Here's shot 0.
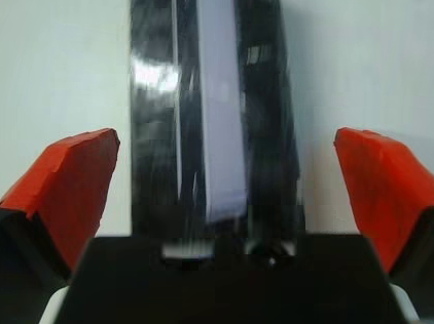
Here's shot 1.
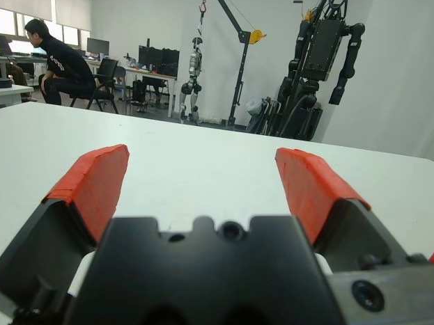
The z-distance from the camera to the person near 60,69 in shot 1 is 198.0 cm.
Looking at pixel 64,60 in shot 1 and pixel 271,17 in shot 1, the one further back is pixel 271,17 in shot 1.
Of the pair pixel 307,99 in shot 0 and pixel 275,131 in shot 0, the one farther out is pixel 307,99 in shot 0.
